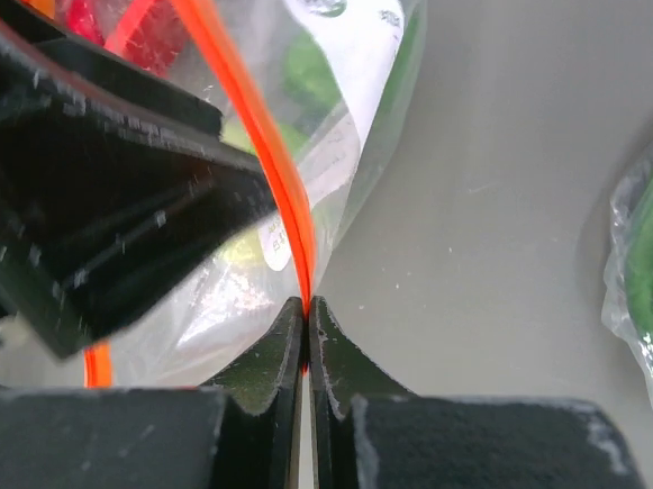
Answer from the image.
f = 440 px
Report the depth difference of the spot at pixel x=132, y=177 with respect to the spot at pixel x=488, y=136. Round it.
-8 inches

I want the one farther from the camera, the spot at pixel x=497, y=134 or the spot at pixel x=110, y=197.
The spot at pixel x=497, y=134

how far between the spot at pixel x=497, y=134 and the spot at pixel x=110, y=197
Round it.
10 inches

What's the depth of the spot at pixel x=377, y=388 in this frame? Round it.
3 inches

